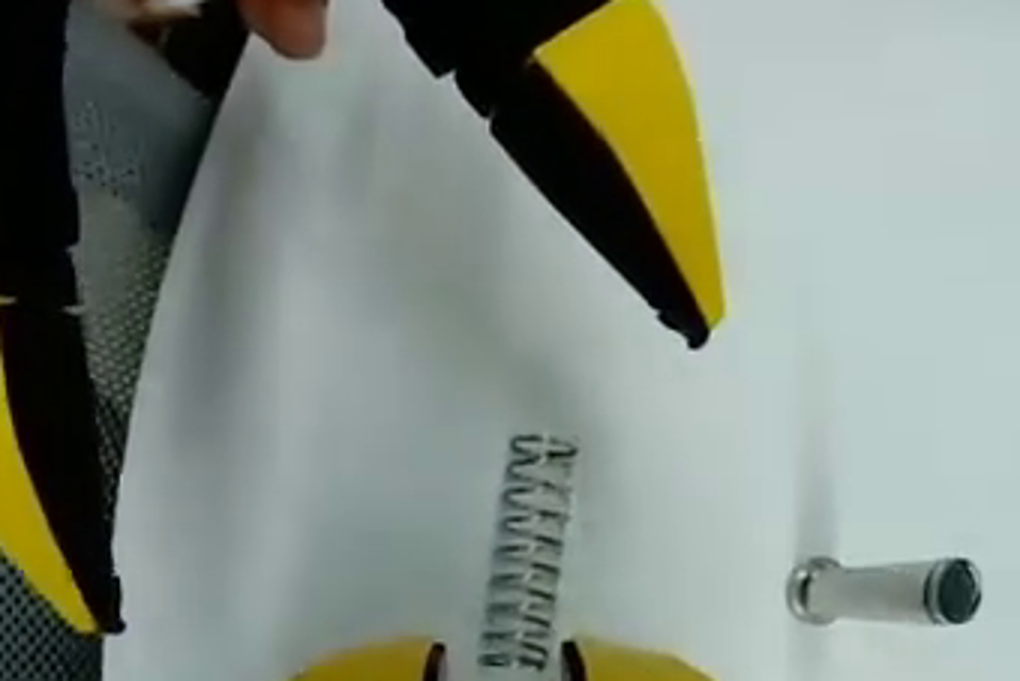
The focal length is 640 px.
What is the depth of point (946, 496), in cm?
13.6
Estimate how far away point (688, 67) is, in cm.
18.5
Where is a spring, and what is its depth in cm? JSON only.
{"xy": [538, 475], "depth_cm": 14.5}
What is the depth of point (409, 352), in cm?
15.9
